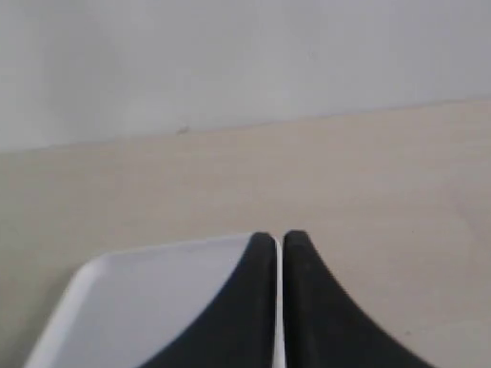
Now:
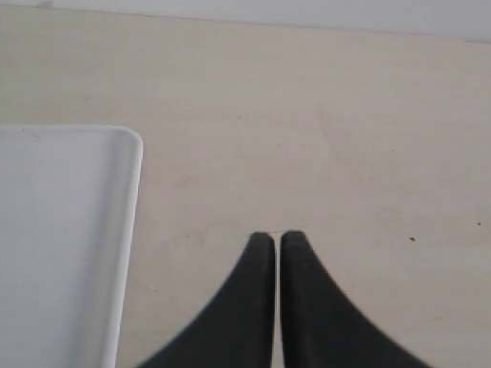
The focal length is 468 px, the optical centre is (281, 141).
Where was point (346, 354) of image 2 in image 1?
on the gripper
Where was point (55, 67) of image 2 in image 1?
[199, 183]
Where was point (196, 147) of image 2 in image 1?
[330, 243]
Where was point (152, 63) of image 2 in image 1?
[279, 165]
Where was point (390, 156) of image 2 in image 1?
out of view
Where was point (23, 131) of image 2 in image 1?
[180, 247]
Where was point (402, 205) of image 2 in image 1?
out of view
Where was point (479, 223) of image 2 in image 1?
out of view
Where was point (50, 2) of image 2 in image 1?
[189, 126]
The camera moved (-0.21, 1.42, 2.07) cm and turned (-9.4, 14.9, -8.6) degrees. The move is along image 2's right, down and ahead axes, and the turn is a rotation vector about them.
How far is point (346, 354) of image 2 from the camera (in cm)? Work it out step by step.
In image 1: it moves with the camera, so can't triangulate
Depth ≈ 6.6 cm
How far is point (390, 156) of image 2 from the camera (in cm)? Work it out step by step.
In image 1: out of view, so can't triangulate
Depth ≈ 45.1 cm
